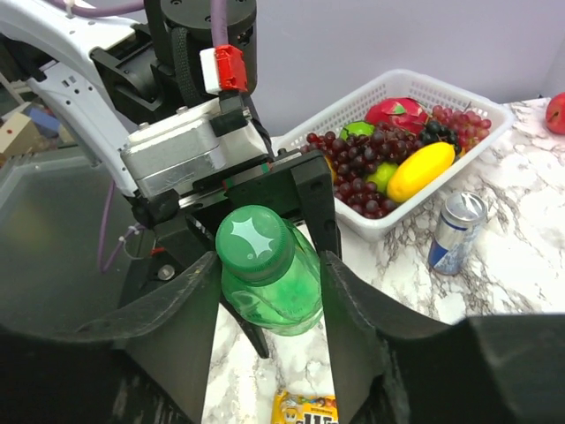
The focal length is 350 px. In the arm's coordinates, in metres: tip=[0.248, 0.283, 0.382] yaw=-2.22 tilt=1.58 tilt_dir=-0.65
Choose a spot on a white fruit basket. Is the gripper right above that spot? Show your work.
White fruit basket: at (393, 223)
Where the gripper would land: (270, 259)
Gap right in the picture ≈ 0.123 m
Gap up in the picture ≈ 0.217 m
Picture right, in the arm's axes = (cos(yaw), sin(yaw)) = (cos(-2.22), sin(-2.22)) = (-0.605, -0.797)
Picture up, in the arm's axes = (-sin(yaw), cos(yaw)) = (0.797, -0.605)
Move = gap right × picture right + gap up × picture up = 0.123 × (-0.605, -0.797) + 0.217 × (0.797, -0.605) = (0.099, -0.229) m
Target = tip + move = (0.248, 0.283) + (0.099, -0.229) = (0.347, 0.054) m
Distance to move = √(0.099² + (-0.229)²) = 0.249 m
Lined up (within 0.02 m)? 0.249 ≥ 0.02, so no
